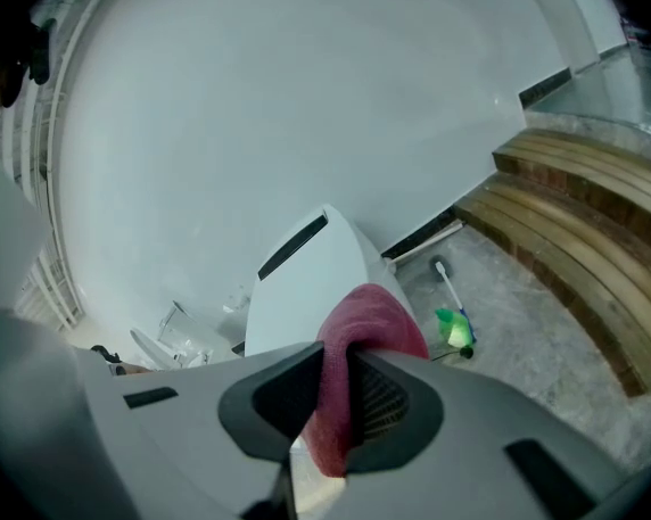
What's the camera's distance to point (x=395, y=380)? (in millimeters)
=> roughly 60 mm
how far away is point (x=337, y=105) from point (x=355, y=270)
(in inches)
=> roughly 24.7 in
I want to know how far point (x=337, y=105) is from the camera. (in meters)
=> roughly 0.506 m
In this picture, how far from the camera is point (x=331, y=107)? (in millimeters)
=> roughly 511 mm
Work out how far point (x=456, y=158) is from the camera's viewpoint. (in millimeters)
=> roughly 583 mm
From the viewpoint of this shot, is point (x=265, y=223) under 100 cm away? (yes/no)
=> yes
